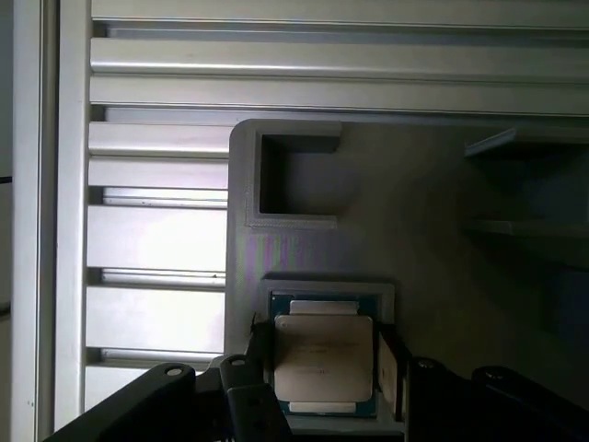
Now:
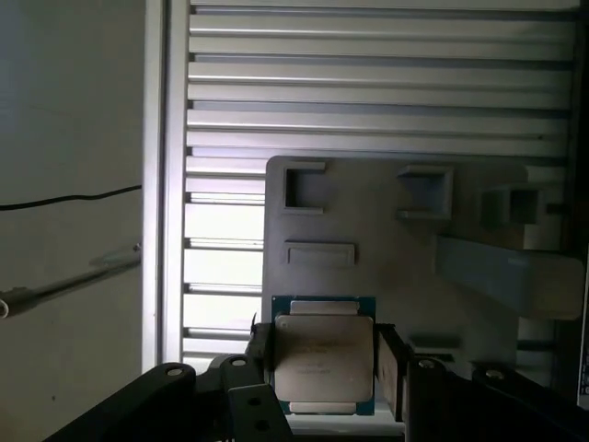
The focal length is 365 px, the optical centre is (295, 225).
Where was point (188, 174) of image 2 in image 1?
[93, 154]
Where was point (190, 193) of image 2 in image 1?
[99, 189]
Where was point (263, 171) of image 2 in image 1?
[225, 149]
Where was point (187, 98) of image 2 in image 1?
[91, 16]
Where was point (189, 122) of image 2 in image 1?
[93, 62]
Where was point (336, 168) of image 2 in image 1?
[356, 142]
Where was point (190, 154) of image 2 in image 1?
[99, 118]
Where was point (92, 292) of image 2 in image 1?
hidden
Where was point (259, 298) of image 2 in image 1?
hidden
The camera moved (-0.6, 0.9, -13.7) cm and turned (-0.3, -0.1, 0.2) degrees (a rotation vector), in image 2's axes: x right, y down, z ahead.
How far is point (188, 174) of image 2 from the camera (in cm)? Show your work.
Same point in image 1: (93, 154)
Lens distortion: small
Corrected for the turn = (93, 154) rotated by (0.3, 0.1, -0.2) degrees = (93, 153)
Disparity in x = 93 - 188 = -95 px
Pixels from centre = 93 - 295 = -202 px
Depth = (focal length * move right - pixels from centre * move ahead) / disparity = (365 * (-0.6) - (-202) * (-13.7)) / (-95) = (-219 - 2767.4) / (-95) = -2986.4 / (-95) = 31.4 cm
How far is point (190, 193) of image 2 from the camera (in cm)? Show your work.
Same point in image 1: (99, 189)
Lens distortion: small
Corrected for the turn = (99, 189) rotated by (0.3, 0.1, -0.2) degrees = (100, 188)
Disparity in x = 100 - 190 = -90 px
Pixels from centre = 100 - 295 = -195 px
Depth = (focal length * move right - pixels from centre * move ahead) / disparity = (365 * (-0.6) - (-195) * (-13.7)) / (-90) = (-219 - 2671.5) / (-90) = -2890.5 / (-90) = 32.1 cm
